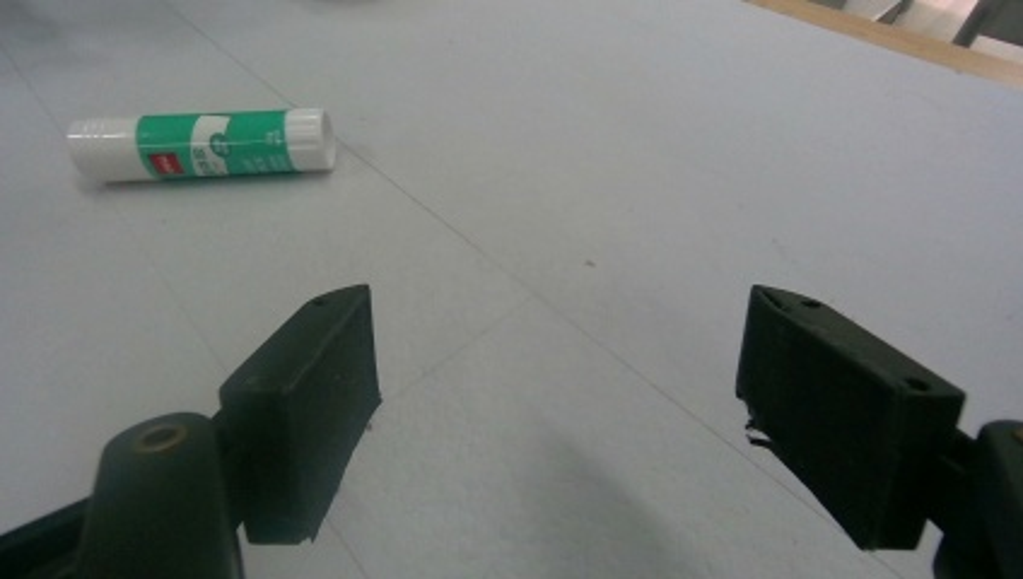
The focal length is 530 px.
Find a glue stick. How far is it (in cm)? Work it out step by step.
Location: (269, 141)
Edge pixels: (200, 115), (203, 175)
Apparent span = sqrt((203 - 200)**2 + (175 - 115)**2) = 60 px
Real span ~ 2.3 cm
Depth = focal length * real span / apparent span = 530 * 2.3 / 60 = 20.3 cm
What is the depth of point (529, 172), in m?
0.23
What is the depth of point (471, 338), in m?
0.17
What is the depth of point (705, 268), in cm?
19.4
